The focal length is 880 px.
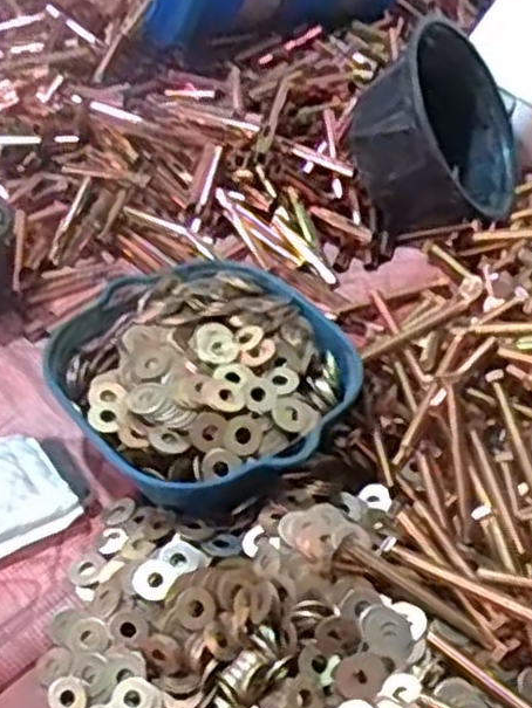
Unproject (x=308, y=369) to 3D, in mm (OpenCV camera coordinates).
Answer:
(28, 12, 591)

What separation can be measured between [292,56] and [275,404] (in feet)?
1.52

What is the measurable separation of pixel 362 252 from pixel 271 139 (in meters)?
0.12

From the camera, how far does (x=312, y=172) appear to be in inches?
32.86

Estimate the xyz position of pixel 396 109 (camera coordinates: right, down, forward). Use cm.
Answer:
(10.1, -18.4, 72.9)

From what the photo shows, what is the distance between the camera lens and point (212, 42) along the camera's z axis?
0.92m

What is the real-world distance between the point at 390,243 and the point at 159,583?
0.40m

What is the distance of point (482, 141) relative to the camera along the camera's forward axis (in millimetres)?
846

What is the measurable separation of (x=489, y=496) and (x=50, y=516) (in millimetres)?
280

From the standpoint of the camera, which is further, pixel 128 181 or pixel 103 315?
pixel 128 181

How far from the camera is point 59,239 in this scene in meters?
0.77

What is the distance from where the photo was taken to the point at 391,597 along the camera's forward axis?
1.609 feet

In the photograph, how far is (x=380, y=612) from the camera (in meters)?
0.48

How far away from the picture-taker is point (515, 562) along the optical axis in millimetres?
488

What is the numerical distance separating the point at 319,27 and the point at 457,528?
1.847ft

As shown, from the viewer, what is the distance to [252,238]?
2.671 feet

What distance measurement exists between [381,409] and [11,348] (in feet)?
0.95

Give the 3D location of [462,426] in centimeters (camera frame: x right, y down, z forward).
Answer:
(12.3, 4.7, 55.3)

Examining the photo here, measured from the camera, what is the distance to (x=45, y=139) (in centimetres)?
82.1
